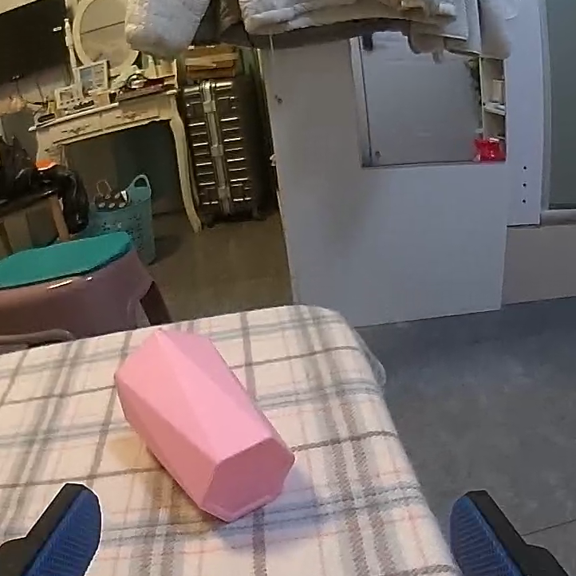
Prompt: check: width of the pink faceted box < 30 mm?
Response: no

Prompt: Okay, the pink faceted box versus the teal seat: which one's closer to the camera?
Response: pink faceted box

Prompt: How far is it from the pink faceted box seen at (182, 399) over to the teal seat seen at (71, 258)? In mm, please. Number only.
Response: 661

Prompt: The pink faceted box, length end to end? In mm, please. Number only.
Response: 107

